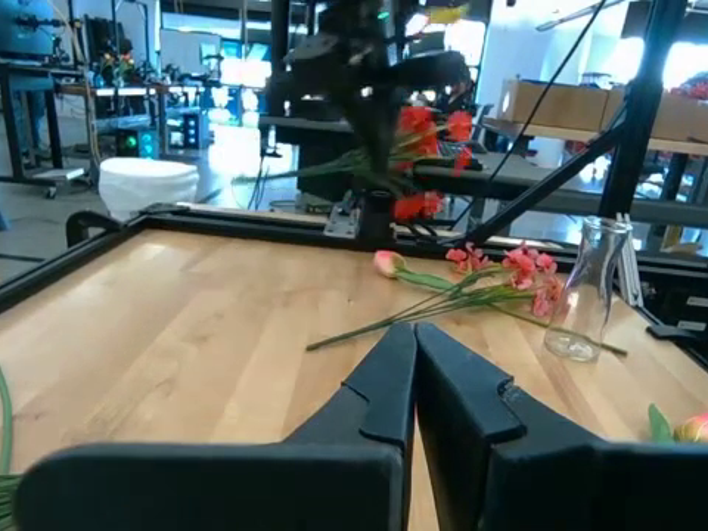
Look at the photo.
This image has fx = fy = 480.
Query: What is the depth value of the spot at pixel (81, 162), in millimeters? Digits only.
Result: 4172
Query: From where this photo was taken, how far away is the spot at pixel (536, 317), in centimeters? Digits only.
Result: 58
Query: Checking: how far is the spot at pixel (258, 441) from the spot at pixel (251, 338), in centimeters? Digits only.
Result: 15
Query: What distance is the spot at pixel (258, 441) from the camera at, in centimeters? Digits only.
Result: 34
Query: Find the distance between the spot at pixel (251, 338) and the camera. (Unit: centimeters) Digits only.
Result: 48
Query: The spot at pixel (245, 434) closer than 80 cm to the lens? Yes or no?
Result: Yes
